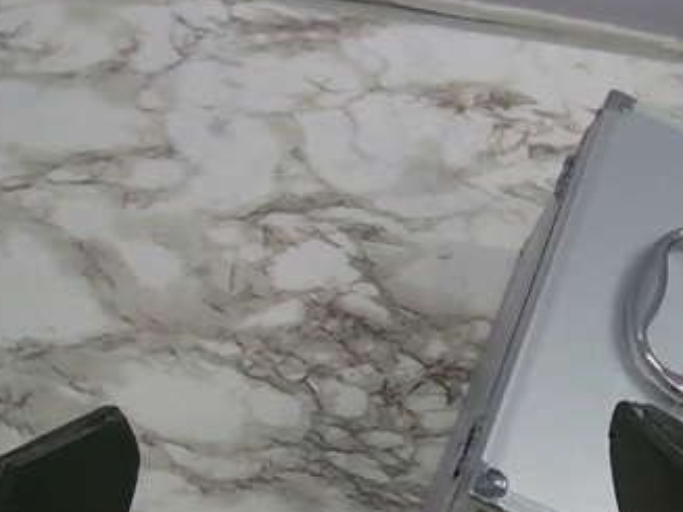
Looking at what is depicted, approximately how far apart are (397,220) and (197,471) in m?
0.22

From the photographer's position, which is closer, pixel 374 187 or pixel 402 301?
pixel 402 301

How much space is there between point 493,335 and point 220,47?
312 millimetres

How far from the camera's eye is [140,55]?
63.0cm

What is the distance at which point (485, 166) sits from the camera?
61.3cm

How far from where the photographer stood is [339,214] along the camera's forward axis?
22.49 inches

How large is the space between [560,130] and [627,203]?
0.26 meters

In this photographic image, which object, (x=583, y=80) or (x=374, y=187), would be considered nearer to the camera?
(x=374, y=187)

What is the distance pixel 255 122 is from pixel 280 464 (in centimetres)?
25.9

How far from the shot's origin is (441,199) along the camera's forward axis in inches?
23.20

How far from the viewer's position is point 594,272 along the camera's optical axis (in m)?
0.37

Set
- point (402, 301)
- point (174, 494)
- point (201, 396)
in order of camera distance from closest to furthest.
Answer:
point (174, 494) < point (201, 396) < point (402, 301)

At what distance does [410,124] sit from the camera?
2.054 feet

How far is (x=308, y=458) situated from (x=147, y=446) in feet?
0.30

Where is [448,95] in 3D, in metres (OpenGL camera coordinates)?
(0.084, 0.125, -0.649)

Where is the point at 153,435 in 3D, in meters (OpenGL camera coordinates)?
(-0.106, -0.103, -0.469)

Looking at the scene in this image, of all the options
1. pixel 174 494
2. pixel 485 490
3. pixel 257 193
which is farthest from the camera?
pixel 257 193

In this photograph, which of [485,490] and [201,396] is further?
[201,396]

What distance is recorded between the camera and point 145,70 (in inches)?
24.48

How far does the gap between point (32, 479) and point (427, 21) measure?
0.64 metres

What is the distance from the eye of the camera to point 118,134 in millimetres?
586

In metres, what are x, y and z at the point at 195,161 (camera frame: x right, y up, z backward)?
(-0.099, 0.064, -0.581)

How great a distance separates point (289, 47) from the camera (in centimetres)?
65.6
